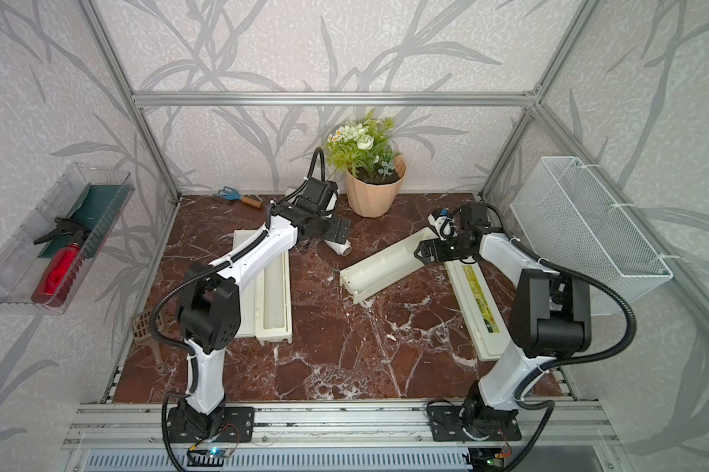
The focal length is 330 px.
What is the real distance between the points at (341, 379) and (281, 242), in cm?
43.8
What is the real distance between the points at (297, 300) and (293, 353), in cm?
15.1
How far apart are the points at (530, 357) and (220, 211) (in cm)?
99.2
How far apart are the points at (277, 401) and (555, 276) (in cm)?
65.1
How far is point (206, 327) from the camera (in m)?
0.508
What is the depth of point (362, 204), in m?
1.100
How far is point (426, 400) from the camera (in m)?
0.794
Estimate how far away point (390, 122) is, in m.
1.003
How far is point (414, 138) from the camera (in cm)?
109.9
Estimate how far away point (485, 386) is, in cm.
65.2
